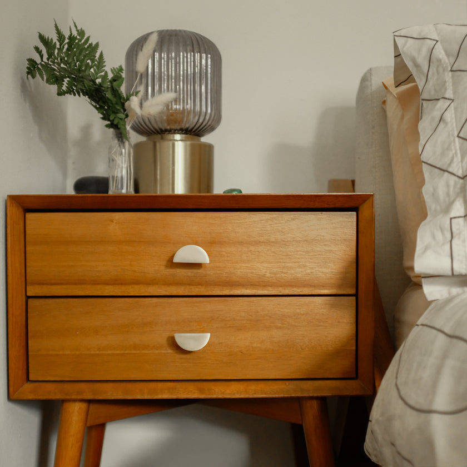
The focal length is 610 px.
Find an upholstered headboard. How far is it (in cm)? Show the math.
Location: (379, 186)
Edge pixels: (368, 70), (393, 333)
Size in the image = √((393 - 368)² + (333 - 70)²) = 264 px
Actual size ≈ 45.2 cm
Distance from the camera = focal length × actual size / size in the image = 610 × 45.2 / 264 = 104.4 cm
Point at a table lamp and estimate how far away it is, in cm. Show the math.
Location: (179, 115)
Edge pixels: (174, 192), (178, 29)
Size in the image = √((178 - 174)² + (192 - 29)²) = 163 px
Actual size ≈ 27.4 cm
Distance from the camera = focal length × actual size / size in the image = 610 × 27.4 / 163 = 102.5 cm
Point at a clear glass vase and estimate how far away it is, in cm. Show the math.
Location: (120, 165)
Edge pixels: (119, 131), (122, 192)
Size in the image = √((122 - 119)² + (192 - 131)²) = 61 px
Actual size ≈ 9.9 cm
Distance from the camera = focal length × actual size / size in the image = 610 × 9.9 / 61 = 99.0 cm
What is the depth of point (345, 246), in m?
0.871
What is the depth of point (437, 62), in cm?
86.8
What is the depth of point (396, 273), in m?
1.038
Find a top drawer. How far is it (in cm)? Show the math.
Location: (221, 238)
Edge pixels: (25, 253), (354, 253)
Size in the image = 354 - 25 = 329 px
Actual size ≈ 46.6 cm
Distance from the camera = focal length × actual size / size in the image = 610 × 46.6 / 329 = 86.4 cm
